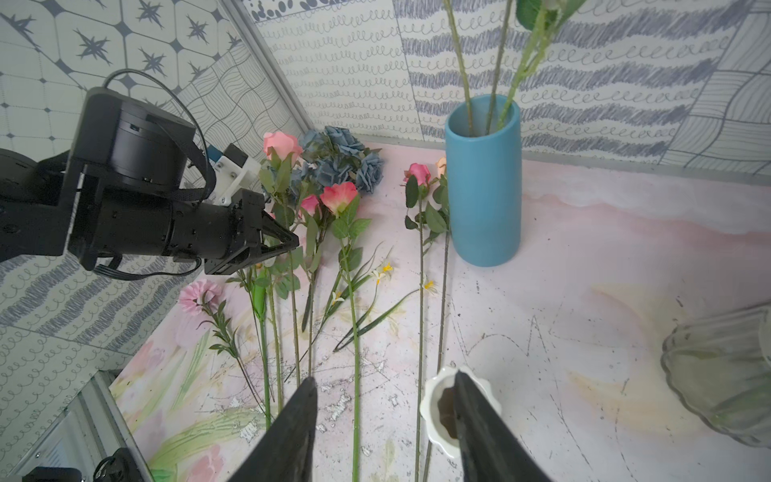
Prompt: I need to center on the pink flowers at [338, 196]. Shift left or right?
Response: left

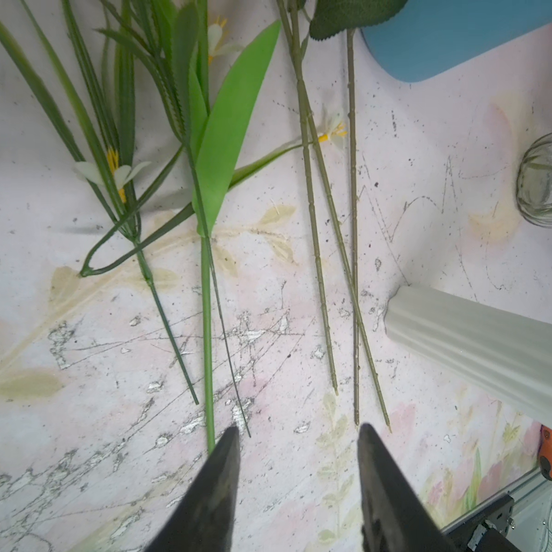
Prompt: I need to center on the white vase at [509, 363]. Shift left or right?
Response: right

